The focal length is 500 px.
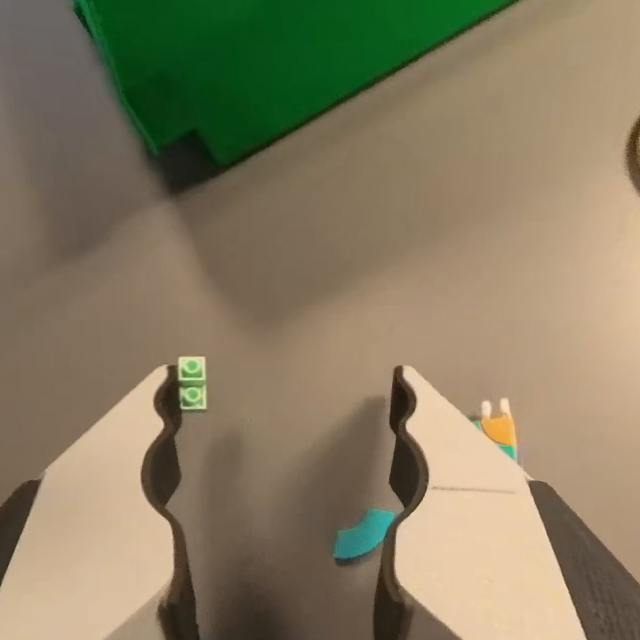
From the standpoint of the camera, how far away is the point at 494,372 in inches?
6.17

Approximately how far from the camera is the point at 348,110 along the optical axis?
21.7cm

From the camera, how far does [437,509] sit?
0.268 ft

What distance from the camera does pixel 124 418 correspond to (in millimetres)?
104

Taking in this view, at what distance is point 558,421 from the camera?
0.146 m

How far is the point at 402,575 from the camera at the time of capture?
68mm

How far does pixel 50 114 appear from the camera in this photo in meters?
0.258

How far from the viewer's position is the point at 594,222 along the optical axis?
17.3 centimetres
